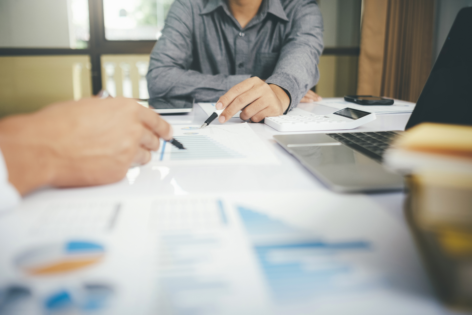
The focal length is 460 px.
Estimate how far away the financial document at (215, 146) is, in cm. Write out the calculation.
Opposite edges: (151, 158), (276, 157)
Physical size ≈ 18.3 cm
Apparent size = √((276 − 151)² + (158 − 157)²) = 125 px
Distance = focal length × physical size / apparent size = 460 × 18.3 / 125 = 67.3 cm
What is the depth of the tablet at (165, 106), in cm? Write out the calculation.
Opposite edges: (137, 101), (194, 99)
Physical size ≈ 12.5 cm
Apparent size = √((194 − 137)² + (101 − 99)²) = 57 px
Distance = focal length × physical size / apparent size = 460 × 12.5 / 57 = 100.9 cm
